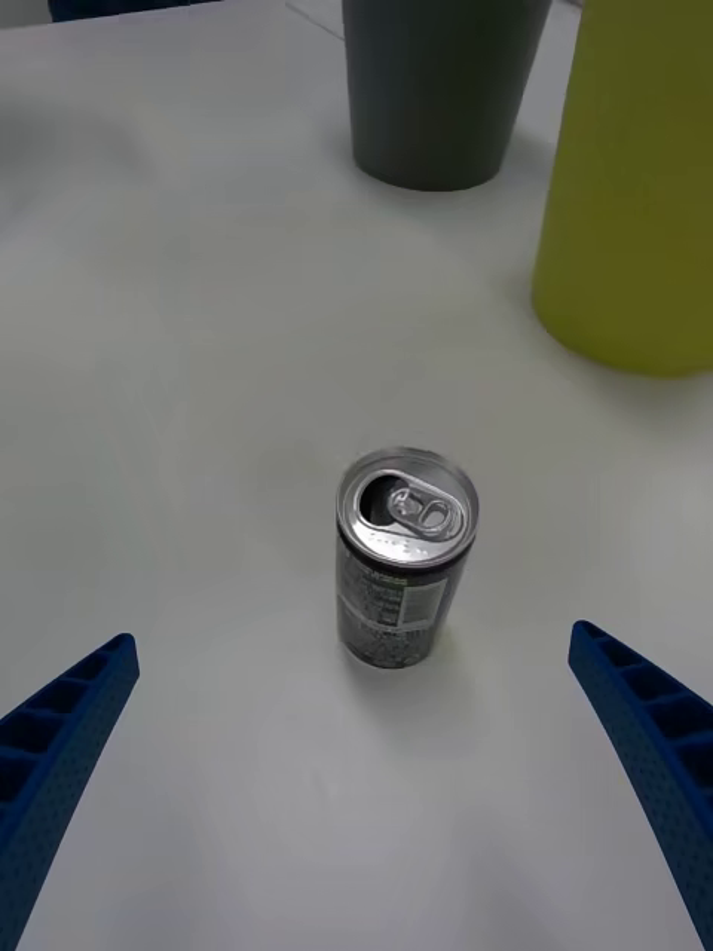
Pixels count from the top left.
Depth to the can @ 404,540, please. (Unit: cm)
About 20.2 centimetres.
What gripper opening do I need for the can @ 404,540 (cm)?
About 4.7 centimetres.
